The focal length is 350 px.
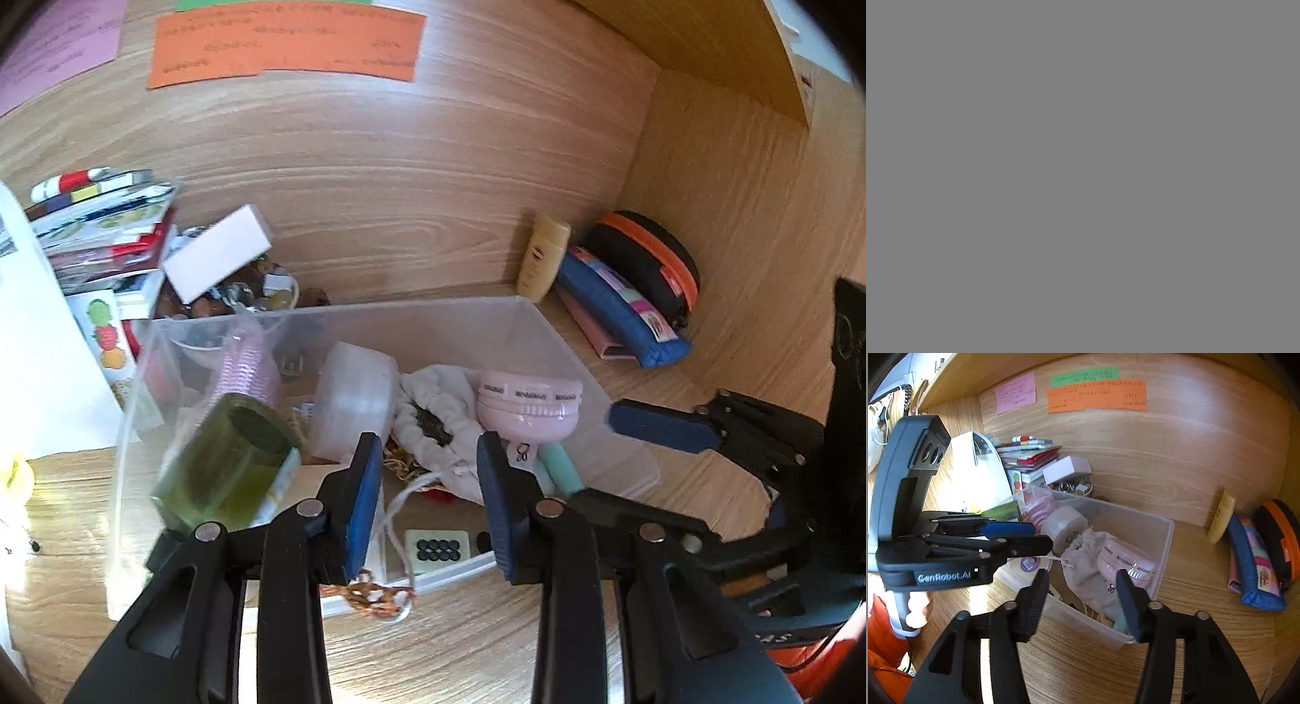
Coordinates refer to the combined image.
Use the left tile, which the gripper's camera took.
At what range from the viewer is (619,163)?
14.22 inches

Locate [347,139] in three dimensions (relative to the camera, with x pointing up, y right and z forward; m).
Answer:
(0.171, -0.068, 0.236)

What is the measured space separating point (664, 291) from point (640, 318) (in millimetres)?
53

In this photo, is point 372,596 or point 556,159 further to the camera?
point 556,159

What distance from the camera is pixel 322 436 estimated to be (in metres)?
0.153

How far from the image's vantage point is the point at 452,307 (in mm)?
231

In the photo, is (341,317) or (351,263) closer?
(341,317)

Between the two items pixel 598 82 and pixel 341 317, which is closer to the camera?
pixel 341 317

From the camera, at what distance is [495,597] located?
0.159 metres

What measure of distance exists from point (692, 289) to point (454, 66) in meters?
0.332

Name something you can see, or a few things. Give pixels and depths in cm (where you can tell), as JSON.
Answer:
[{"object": "pink hair roller", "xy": [247, 366], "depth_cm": 15.0}, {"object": "pink round case", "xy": [528, 404], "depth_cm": 17.3}, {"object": "clear plastic bin", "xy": [520, 326]}, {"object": "green bottle", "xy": [226, 462], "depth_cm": 9.3}, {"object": "white round tub", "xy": [354, 395], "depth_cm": 15.9}, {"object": "white drawstring pouch", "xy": [432, 408], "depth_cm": 18.6}]

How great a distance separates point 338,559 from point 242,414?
6.5cm

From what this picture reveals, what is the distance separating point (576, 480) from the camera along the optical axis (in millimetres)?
196

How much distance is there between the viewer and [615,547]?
65 millimetres

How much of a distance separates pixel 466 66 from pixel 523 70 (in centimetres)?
6.2

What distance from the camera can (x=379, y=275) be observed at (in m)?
0.338

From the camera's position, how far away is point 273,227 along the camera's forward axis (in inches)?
10.09

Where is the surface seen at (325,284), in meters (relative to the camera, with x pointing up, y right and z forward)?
(0.065, -0.102, 0.316)
